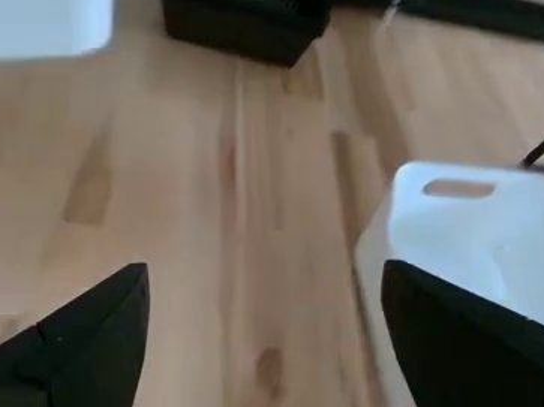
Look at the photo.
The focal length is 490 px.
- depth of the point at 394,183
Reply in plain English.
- Close to 32.4 cm.
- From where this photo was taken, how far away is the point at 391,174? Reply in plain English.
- Somewhere near 43.9 cm.
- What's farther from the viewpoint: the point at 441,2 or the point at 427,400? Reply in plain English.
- The point at 441,2 sits farther back.
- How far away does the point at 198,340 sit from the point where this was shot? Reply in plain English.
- I'd estimate 30.4 cm.
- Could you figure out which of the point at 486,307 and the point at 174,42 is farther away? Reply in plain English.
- It would be the point at 174,42.
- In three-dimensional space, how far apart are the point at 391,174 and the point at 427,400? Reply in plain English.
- Just about 36.2 cm.
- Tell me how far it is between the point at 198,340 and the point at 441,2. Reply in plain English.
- Estimated: 51.9 cm.
